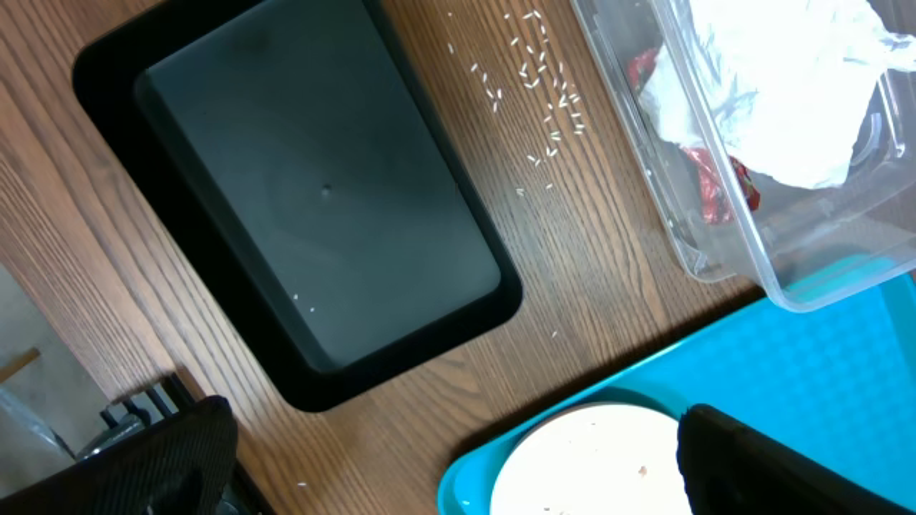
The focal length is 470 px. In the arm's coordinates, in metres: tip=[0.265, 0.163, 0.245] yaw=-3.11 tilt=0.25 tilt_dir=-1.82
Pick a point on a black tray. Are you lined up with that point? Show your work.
Black tray: pixel (129, 99)
Spot straight below the gripper: (436, 229)
Offset right in the picture ≈ -0.205 m
Offset up in the picture ≈ 0.089 m
Picture right, in the arm's axes = (cos(yaw), sin(yaw)) = (cos(-3.11), sin(-3.11)) = (-1.000, -0.032)
Picture up, in the arm's axes = (-sin(yaw), cos(yaw)) = (0.032, -1.000)
Move = offset right × picture right + offset up × picture up = -0.205 × (-1.000, -0.032) + 0.089 × (0.032, -1.000) = (0.208, -0.082) m
Target = tip + move = (0.265, 0.163) + (0.208, -0.082) = (0.473, 0.081) m
Length of the move = √(0.208² + (-0.082)²) = 0.224 m
Lined up (within 0.02 m)? 0.224 ≥ 0.02, so no
